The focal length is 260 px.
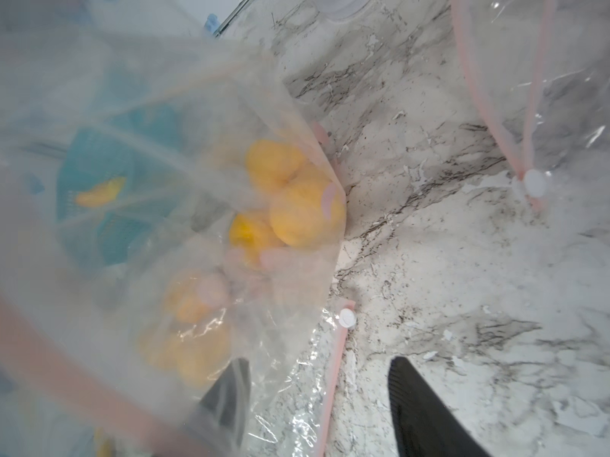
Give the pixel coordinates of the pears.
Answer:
(297, 198)

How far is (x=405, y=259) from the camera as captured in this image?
0.231 meters

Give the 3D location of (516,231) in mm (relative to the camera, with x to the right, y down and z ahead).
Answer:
(158, 2, 186)

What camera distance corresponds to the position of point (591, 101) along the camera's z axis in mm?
169

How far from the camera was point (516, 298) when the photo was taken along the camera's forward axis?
0.598 ft

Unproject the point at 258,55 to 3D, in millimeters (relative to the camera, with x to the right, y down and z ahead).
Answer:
(-68, -240, 381)

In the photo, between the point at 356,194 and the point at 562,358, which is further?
the point at 356,194

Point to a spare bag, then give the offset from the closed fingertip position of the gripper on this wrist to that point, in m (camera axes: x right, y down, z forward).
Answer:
(330, 380), offset (0.023, 0.094, 0.165)

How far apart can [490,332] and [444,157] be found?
13.6cm

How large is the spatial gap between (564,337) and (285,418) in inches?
10.37

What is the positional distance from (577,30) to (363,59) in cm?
17.0

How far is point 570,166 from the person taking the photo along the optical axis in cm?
17.2

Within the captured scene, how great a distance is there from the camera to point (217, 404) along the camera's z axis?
7.2 centimetres

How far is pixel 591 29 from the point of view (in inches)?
6.78

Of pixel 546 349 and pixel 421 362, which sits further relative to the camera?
pixel 421 362

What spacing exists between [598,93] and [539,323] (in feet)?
0.501

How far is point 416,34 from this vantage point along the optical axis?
24.6 centimetres

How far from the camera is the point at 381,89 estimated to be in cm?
26.1
